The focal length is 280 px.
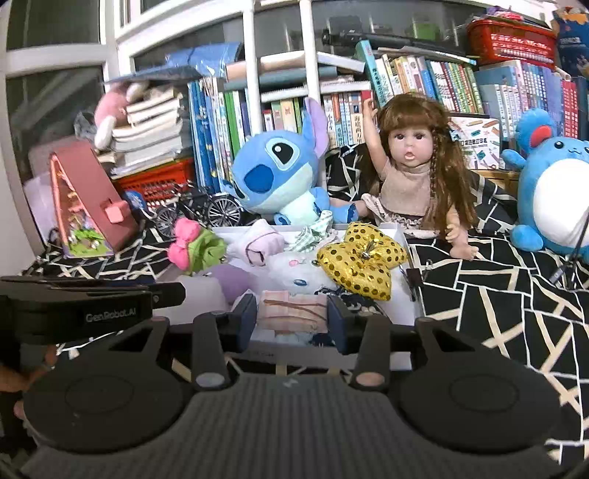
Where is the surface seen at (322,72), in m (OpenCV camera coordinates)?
(0.055, -0.289, 0.421)

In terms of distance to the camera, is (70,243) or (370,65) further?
(70,243)

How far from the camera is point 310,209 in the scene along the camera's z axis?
1.367ft

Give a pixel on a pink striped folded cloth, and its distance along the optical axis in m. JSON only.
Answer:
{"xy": [293, 311], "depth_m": 0.155}

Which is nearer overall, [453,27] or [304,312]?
[304,312]

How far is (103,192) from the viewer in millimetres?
489

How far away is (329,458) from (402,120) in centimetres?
38.0

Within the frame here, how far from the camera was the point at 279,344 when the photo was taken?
0.213 meters

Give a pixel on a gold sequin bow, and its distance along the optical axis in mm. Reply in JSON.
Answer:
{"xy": [363, 260], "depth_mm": 269}

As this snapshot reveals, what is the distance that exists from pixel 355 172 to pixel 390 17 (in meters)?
0.516

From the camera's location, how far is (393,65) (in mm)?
431

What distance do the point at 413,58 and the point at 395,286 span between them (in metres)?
0.434

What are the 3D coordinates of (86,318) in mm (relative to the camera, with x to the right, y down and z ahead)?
(-95, 38, 97)

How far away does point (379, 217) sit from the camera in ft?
1.363

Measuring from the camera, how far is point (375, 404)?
0.168ft

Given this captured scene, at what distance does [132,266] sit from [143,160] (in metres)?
0.232

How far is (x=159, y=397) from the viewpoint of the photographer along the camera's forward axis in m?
0.050

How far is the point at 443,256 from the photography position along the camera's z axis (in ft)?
1.137
